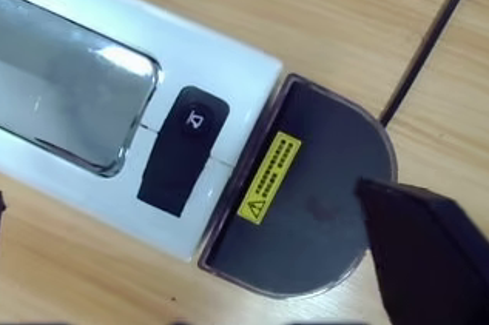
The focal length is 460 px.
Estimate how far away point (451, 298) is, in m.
0.081
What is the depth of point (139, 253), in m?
0.410
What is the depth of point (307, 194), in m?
0.220
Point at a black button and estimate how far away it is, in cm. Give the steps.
Pixel: (181, 148)
Endpoints: (155, 207), (207, 93)
Size in the image = √((207 − 155)² + (207 − 93)²) = 125 px
Real size ≈ 4.8 cm
Distance = focal length × real size ÷ size in the image = 460 × 4.8 ÷ 125 = 17.7 cm
